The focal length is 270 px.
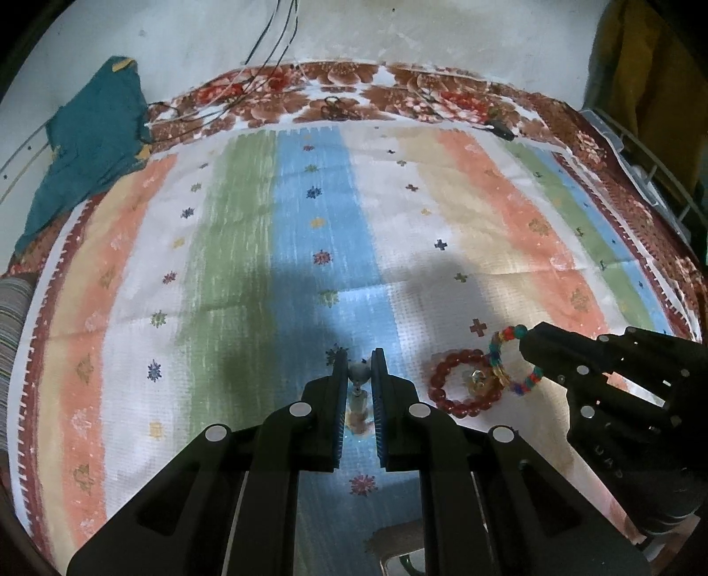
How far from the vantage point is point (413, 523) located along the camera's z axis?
0.160 metres

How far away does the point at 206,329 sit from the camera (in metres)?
0.237

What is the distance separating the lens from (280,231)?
1.029 feet

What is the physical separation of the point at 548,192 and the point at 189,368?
2.117ft

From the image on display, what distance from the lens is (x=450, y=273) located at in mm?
290

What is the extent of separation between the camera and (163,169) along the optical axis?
1.275 feet

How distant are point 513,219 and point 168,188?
56.1 centimetres

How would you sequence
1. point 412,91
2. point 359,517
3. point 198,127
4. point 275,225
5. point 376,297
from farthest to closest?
point 412,91, point 198,127, point 275,225, point 376,297, point 359,517

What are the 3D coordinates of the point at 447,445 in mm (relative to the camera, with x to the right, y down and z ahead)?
(23, 40, 61)

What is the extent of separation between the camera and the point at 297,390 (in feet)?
0.715

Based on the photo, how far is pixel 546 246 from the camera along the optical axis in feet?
1.101

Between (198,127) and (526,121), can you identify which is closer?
(198,127)

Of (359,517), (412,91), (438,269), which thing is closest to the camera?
(359,517)

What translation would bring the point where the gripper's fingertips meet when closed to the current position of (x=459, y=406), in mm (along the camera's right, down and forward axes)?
(90, 67, 85)

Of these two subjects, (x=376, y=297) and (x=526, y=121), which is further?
(x=526, y=121)

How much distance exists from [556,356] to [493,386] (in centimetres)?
12.5

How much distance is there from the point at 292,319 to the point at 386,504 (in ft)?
0.616

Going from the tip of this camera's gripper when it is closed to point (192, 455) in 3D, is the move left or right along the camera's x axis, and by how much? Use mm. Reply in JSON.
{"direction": "left", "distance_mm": 43}

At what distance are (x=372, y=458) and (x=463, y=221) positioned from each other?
306 mm

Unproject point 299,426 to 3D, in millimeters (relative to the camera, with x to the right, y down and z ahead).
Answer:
(-17, 38, 70)

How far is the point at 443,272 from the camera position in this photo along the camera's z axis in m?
0.290

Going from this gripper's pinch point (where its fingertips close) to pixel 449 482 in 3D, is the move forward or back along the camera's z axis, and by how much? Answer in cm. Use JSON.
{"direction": "back", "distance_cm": 8.3}

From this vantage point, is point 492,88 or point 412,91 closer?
point 412,91

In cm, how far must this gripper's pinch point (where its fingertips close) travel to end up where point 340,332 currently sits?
12.1

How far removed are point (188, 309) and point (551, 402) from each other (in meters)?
0.395

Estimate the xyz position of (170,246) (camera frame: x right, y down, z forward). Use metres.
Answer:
(-0.246, -0.060, 0.291)

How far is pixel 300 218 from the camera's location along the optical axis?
0.327 meters
